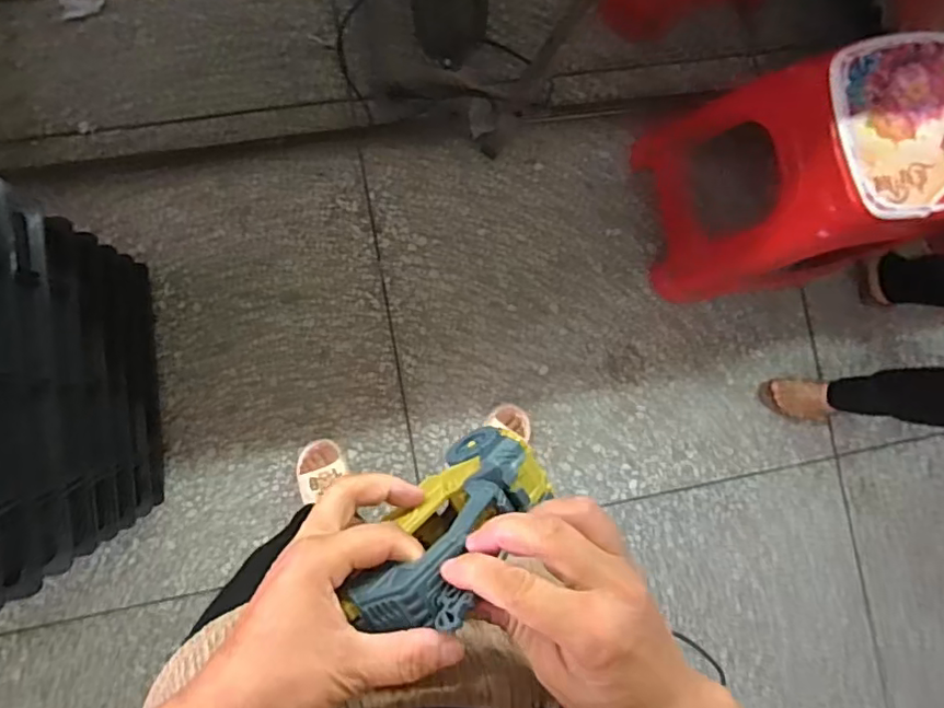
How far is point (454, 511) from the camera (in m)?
0.331
